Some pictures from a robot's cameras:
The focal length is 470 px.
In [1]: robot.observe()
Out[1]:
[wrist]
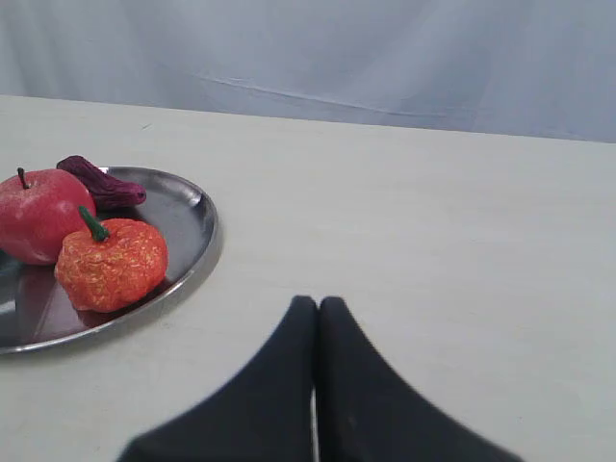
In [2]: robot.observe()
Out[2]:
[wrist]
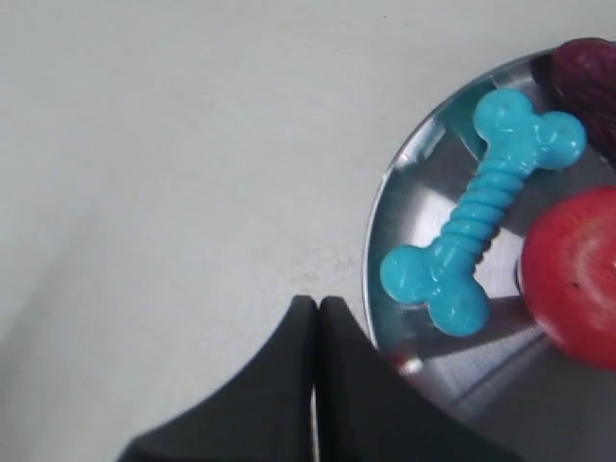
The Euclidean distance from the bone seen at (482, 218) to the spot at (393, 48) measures 0.129 m.
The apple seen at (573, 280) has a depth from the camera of 0.200 m.
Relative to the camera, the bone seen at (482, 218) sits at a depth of 0.242 m.
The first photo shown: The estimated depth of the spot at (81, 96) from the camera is 0.944 m.
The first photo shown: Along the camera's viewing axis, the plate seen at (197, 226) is 0.445 m out.
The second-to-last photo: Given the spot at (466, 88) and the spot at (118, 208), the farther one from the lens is the spot at (466, 88).
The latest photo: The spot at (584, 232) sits 0.199 m from the camera.
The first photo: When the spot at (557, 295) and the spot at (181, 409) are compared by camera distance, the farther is the spot at (557, 295).
